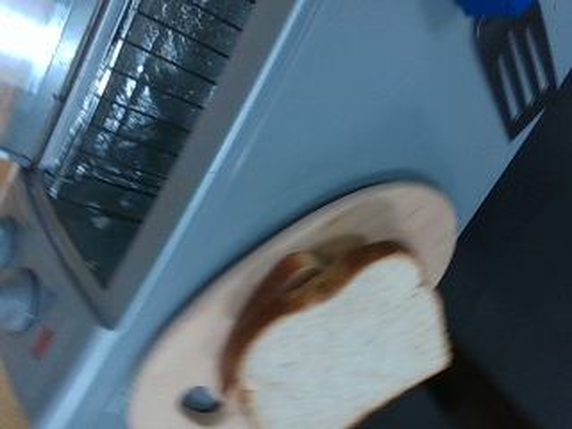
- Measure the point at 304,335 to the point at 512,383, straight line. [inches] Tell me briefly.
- 11.7 inches
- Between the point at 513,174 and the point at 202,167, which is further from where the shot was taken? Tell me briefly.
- That's the point at 513,174.
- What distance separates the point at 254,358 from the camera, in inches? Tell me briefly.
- It's about 9.4 inches away.
